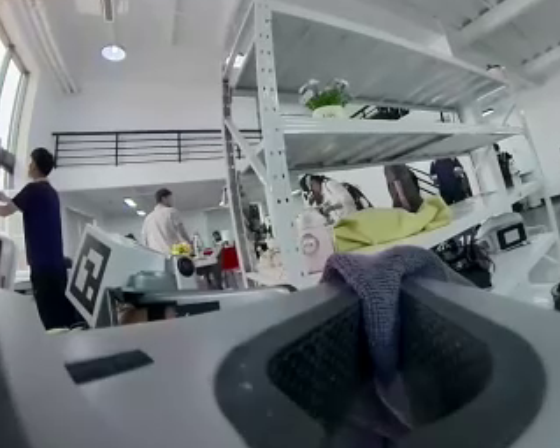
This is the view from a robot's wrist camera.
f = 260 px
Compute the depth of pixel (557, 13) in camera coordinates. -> approx. 124.8 cm
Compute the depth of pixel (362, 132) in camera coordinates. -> approx. 77.2 cm
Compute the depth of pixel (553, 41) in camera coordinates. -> approx. 177.4 cm
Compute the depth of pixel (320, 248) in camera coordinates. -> approx. 73.6 cm
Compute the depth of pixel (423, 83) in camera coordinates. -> approx. 130.5 cm
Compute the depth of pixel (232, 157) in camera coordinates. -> approx. 124.0 cm
